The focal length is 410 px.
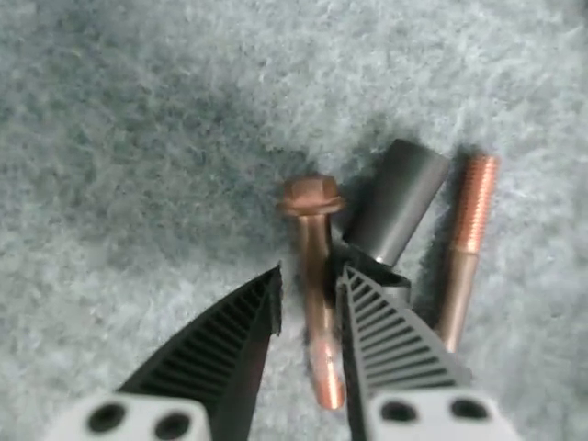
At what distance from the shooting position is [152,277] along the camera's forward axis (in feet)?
0.43

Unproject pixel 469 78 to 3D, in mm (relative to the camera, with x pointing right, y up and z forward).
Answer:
(52, 42, 124)

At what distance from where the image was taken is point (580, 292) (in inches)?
5.17

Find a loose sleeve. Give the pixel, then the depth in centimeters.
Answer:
(397, 202), 11.6 centimeters

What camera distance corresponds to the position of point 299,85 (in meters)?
0.12

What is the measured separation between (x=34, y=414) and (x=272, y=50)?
13.9 centimetres

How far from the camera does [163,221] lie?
0.421 feet

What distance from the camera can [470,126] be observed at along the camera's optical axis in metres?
0.13

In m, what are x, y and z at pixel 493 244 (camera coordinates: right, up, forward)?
(0.062, -0.008, 0.130)

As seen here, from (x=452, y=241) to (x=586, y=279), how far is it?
0.05 meters

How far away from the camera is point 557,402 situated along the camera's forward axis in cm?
13.5

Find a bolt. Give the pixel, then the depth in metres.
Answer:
(310, 197), 0.114 metres

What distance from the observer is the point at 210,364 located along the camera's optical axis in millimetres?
91

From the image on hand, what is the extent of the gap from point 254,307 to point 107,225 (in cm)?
5.5

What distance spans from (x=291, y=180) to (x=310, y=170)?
0.034 ft

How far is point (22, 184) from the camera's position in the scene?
12.7 centimetres
